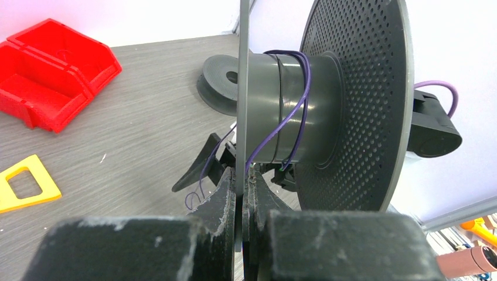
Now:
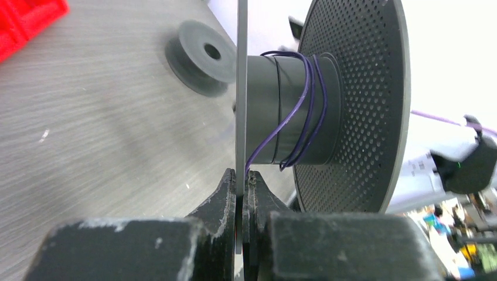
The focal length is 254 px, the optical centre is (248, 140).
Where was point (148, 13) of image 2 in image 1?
[184, 56]
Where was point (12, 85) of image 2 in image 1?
[86, 126]
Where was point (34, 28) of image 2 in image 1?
[98, 86]
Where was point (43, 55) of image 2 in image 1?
[105, 103]
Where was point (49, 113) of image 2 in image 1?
[107, 142]
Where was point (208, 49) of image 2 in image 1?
[230, 75]
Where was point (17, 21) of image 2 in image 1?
[86, 85]
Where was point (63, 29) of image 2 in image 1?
[119, 82]
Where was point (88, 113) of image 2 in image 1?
[133, 140]
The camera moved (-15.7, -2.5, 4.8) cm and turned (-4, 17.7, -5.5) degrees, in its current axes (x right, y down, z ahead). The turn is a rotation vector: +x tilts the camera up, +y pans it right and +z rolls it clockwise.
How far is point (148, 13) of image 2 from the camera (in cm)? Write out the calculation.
In image 1: (184, 56)
Lens distortion: small
Corrected for the turn = (184, 56) rotated by (4, -17.7, 5.5) degrees = (98, 11)
Disparity in x = 98 − 148 = -50 px
Pixels from centre = 98 − 248 = -150 px
Depth = (focal length × move right − pixels from centre × move ahead) / disparity = (254 × (-15.7) − (-150) × 4.8) / (-50) = (-3987.8 − (-720)) / (-50) = -3267.8 / (-50) = 65.4 cm
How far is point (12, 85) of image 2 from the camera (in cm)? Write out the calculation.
In image 1: (86, 126)
Lens distortion: small
Corrected for the turn = (86, 126) rotated by (4, -17.7, 5.5) degrees = (-56, 75)
Disparity in x = -56 − 12 = -68 px
Pixels from centre = -56 − 248 = -304 px
Depth = (focal length × move right − pixels from centre × move ahead) / disparity = (254 × (-15.7) − (-304) × 4.8) / (-68) = (-3987.8 − (-1459.2)) / (-68) = -2528.6 / (-68) = 37.2 cm
